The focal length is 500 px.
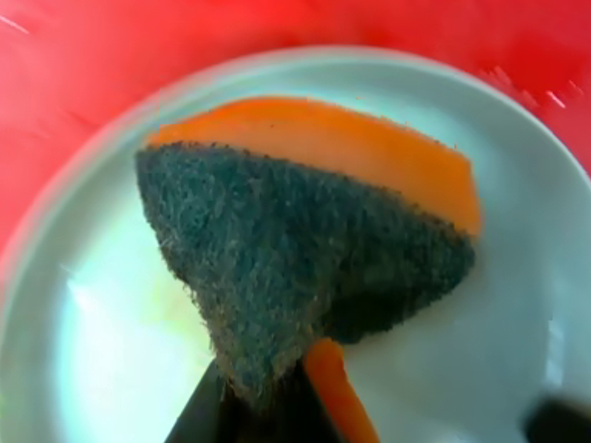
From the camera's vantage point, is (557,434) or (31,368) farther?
(557,434)

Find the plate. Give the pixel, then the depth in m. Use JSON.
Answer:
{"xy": [106, 357], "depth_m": 0.151}

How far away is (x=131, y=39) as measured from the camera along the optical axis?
0.437 ft

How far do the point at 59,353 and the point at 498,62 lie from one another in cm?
16.1

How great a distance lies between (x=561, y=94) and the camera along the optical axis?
0.532 feet

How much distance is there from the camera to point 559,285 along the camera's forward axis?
17.6 centimetres

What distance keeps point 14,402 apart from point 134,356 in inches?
1.53

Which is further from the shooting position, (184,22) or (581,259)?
(581,259)

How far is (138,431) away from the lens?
158 millimetres

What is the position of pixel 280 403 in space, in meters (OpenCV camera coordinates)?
(-0.002, 0.028, 0.077)

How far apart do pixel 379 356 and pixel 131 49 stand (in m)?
0.12

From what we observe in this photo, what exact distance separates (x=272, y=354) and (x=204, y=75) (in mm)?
89

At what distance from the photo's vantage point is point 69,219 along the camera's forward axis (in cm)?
14.0

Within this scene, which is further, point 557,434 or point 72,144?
point 557,434

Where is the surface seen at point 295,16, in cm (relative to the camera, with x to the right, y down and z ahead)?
(0.0, -5.9, 14.1)

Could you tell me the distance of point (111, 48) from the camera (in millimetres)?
133

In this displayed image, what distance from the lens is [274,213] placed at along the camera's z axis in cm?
8.4

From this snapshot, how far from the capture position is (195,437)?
0.06 meters
